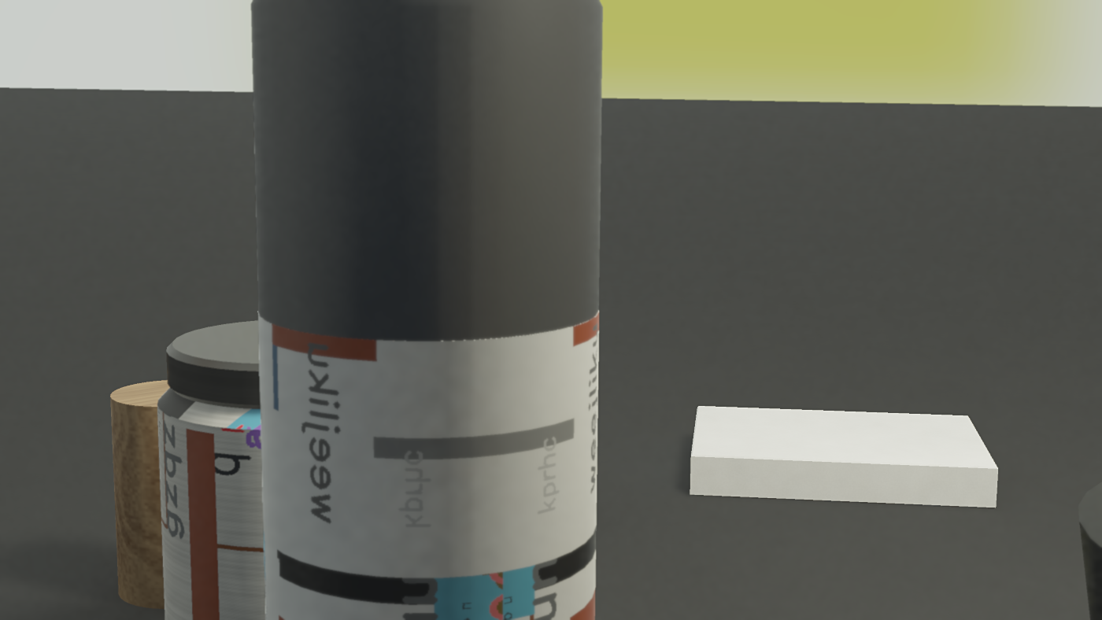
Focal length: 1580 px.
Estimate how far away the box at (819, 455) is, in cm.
76.4
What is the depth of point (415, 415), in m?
0.372
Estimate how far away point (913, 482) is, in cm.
76.5
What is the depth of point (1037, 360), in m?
1.107
